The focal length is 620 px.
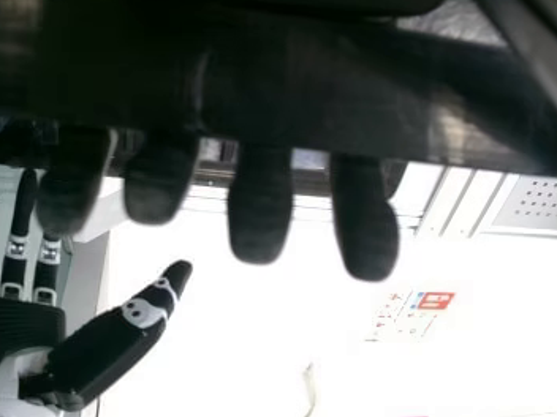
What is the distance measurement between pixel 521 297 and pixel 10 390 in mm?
924

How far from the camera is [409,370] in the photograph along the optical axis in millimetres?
1098

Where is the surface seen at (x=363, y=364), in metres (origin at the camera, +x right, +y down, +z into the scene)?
(0.151, 0.278, 1.079)

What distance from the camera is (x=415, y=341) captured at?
1057 millimetres

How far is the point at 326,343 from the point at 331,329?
0.034 m

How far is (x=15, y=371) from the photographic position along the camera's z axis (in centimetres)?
26.5

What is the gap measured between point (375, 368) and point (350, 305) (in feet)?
0.555

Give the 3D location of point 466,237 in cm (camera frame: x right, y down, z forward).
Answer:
(27.9, 4.7, 90.1)

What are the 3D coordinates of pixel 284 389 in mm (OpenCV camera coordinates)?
(12, 314, 1047)

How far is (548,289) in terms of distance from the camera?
100.3cm

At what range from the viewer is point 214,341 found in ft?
3.326

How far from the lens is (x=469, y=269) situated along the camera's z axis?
0.954 metres

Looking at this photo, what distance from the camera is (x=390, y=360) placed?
1.078m

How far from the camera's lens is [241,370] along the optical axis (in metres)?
1.054

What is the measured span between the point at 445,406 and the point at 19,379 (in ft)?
3.189

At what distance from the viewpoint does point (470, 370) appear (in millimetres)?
1118
